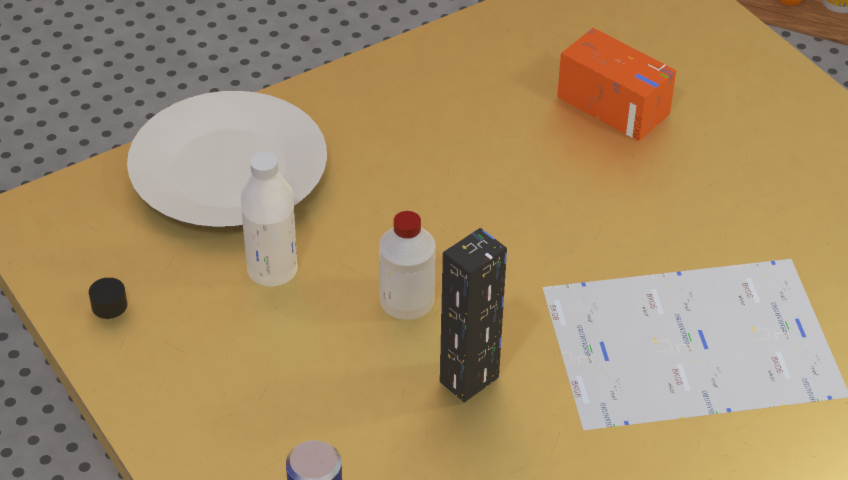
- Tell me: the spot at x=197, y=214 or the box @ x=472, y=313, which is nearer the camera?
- The box @ x=472, y=313.
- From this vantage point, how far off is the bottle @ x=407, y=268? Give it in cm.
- 188 centimeters.
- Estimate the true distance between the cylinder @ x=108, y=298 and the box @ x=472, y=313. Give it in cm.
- 43 centimeters.
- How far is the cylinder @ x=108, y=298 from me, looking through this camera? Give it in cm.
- 193 centimeters.
